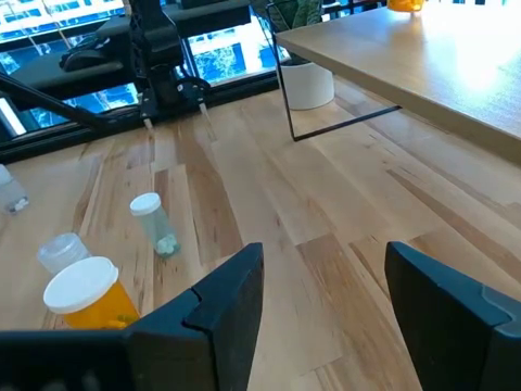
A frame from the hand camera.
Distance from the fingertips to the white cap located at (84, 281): 204 millimetres.
